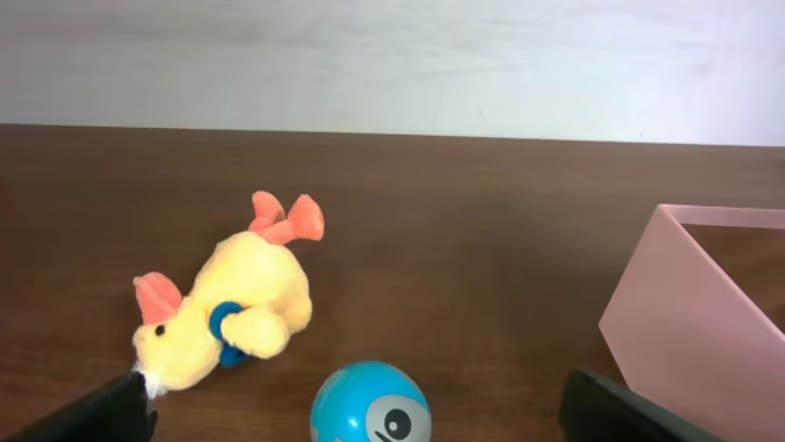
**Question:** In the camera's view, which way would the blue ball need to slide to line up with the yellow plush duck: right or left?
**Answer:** left

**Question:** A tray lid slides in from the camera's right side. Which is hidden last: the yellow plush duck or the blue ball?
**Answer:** the yellow plush duck

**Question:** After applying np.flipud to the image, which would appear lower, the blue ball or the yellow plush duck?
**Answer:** the yellow plush duck

